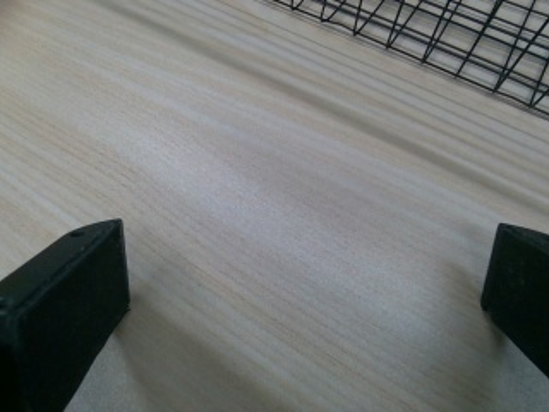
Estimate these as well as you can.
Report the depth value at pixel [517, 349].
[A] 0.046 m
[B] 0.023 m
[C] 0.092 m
[C] 0.092 m
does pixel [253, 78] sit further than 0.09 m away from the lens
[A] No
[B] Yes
[B] Yes
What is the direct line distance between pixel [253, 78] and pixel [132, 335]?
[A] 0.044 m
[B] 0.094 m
[B] 0.094 m
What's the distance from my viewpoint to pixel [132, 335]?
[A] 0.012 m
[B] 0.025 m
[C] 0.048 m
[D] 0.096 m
[D] 0.096 m
